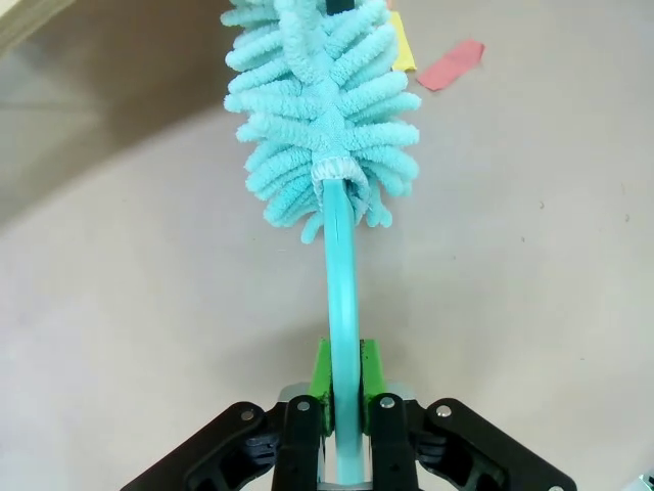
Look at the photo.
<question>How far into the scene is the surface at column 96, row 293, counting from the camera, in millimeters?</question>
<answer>225 mm.</answer>
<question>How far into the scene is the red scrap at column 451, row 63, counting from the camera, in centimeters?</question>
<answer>20.4 cm.</answer>
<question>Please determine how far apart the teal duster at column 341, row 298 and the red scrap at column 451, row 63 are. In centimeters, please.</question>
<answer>17.6 cm.</answer>
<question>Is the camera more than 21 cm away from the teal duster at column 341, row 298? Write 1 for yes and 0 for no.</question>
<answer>0</answer>
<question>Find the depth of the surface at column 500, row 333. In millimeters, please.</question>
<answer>212 mm.</answer>
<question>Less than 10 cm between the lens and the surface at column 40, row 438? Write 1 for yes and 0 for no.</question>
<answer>0</answer>
